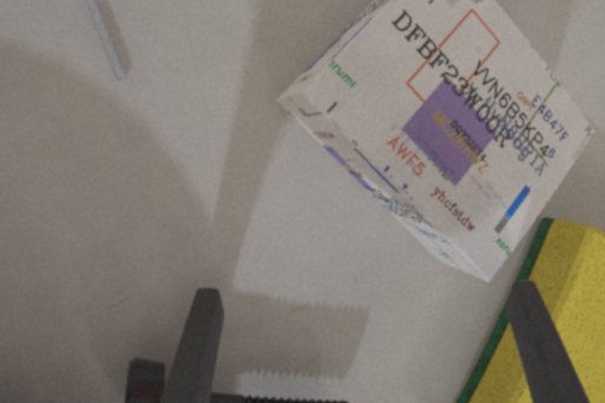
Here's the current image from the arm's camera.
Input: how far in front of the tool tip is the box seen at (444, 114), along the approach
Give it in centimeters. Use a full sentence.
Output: The remaining forward travel before the fingers are even with the box seen at (444, 114) is 2.4 cm.
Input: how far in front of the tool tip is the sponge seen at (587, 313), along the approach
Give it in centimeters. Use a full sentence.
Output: The remaining forward travel before the fingers are even with the sponge seen at (587, 313) is 0.7 cm.
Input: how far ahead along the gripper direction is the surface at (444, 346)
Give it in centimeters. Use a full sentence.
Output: Measured along the approach axis, the fingertips are short of the surface at (444, 346) by 1.3 cm.
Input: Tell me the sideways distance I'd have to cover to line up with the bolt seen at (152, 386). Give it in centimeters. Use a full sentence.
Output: The off-center distance of the bolt seen at (152, 386) from the gripper centerline is 5.9 cm left.
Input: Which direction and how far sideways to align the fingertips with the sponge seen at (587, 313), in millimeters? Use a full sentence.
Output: The lateral offset of the sponge seen at (587, 313) from the gripper fingertips is 82 mm right.
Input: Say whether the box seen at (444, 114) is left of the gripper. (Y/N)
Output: N.
